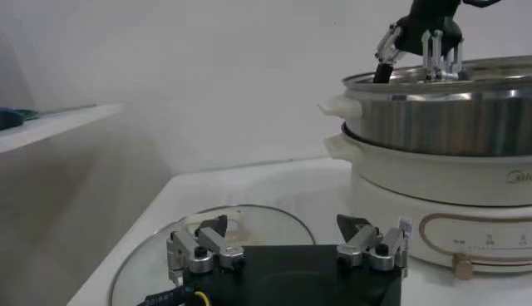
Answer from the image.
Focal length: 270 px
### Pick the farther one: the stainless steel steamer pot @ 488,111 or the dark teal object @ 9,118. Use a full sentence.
Between the stainless steel steamer pot @ 488,111 and the dark teal object @ 9,118, the greater distance from the camera belongs to the dark teal object.

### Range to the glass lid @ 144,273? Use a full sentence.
The camera sees the glass lid @ 144,273 at a depth of 14.9 in.

